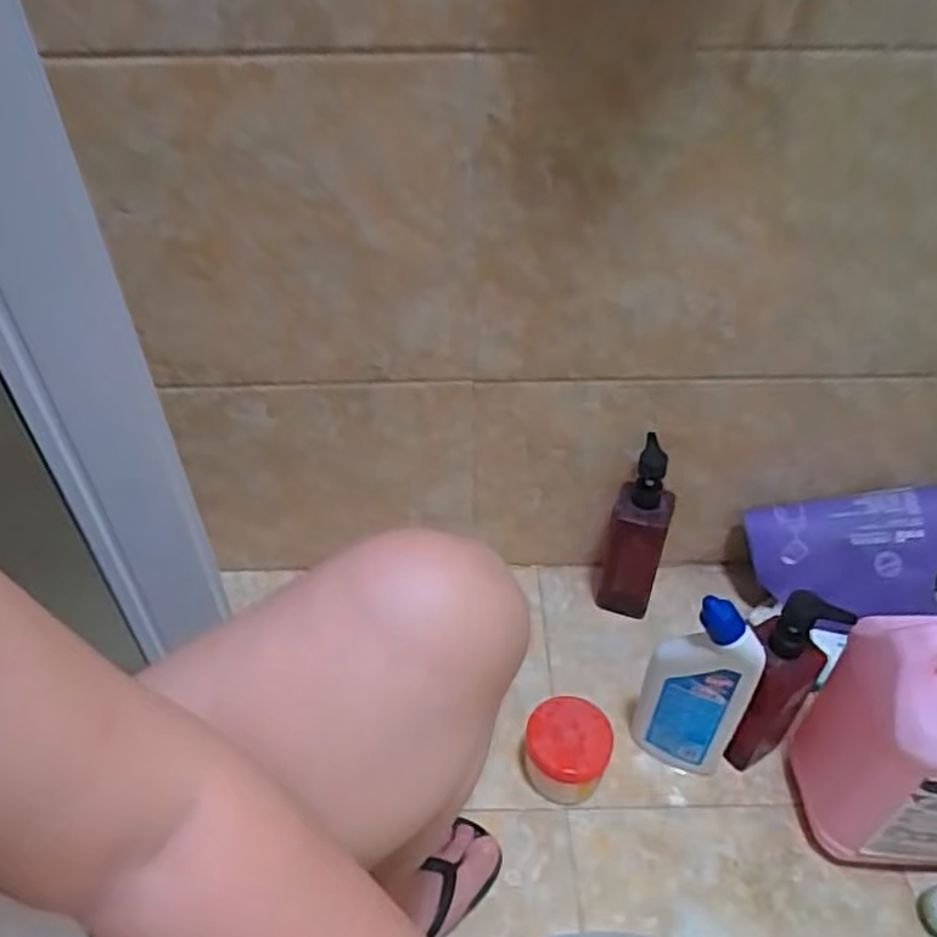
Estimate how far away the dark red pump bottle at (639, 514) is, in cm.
69.9
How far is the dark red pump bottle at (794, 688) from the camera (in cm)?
61.9
